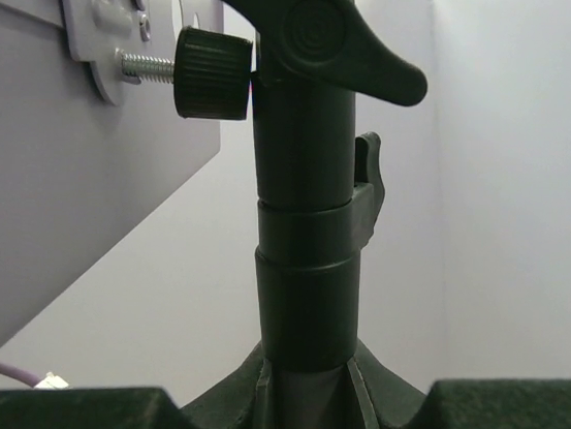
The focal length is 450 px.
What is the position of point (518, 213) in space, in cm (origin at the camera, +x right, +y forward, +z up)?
(33.8, 62.4, 0.2)

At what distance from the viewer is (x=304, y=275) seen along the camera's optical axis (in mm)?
96

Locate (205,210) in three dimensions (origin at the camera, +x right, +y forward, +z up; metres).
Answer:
(-0.128, 0.740, 0.006)

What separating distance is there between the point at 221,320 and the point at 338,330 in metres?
0.678

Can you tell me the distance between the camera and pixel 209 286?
746mm

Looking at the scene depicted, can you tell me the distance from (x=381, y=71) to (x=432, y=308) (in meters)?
0.795

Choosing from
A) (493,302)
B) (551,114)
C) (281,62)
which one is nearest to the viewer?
(281,62)

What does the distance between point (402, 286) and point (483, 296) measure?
0.470 ft

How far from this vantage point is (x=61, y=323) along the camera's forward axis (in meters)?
0.715

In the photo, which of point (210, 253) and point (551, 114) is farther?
point (210, 253)

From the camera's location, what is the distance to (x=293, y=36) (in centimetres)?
8.0

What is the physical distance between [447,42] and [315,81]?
0.804m

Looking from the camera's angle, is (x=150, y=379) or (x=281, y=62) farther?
(x=150, y=379)

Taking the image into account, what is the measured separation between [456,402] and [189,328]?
75.2 centimetres

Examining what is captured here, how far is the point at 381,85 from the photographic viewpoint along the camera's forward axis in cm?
8.5

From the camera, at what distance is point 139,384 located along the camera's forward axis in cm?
73.5

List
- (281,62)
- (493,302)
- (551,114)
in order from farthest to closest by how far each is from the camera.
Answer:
(493,302) → (551,114) → (281,62)

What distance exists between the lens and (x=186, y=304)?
742mm

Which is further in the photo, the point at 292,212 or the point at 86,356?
the point at 86,356

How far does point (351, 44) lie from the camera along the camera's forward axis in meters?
0.082

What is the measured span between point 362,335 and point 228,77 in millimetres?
760

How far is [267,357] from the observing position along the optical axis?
10.4 centimetres

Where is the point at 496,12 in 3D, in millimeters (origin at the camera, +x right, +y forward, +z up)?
(316, 656, 302)
